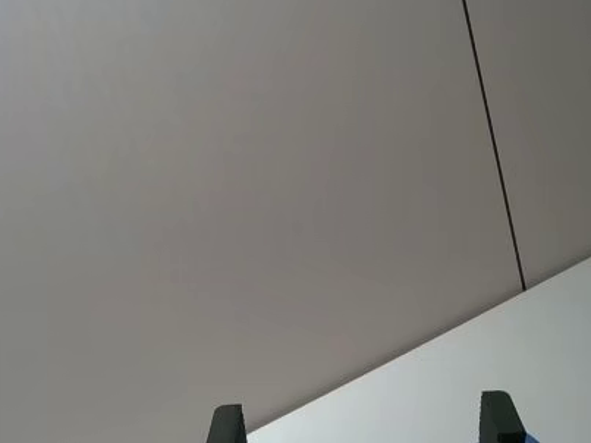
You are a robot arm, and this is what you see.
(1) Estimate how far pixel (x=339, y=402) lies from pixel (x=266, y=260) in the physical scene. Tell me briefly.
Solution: roughly 0.161 metres
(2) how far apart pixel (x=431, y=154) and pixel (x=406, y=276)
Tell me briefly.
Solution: Best guess: 0.131 metres.
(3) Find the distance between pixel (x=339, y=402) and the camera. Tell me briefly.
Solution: 0.572 metres or so.
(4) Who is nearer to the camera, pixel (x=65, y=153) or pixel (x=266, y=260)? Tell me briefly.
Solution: Pixel (x=65, y=153), by the look of it.
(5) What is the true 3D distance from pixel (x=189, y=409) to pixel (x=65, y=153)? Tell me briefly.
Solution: Just about 0.260 metres.
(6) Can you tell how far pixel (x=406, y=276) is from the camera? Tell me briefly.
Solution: 0.611 metres.
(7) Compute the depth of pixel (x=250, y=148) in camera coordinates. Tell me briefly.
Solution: Roughly 0.532 metres from the viewpoint.
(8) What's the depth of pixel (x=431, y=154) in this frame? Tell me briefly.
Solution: Roughly 0.596 metres from the viewpoint.
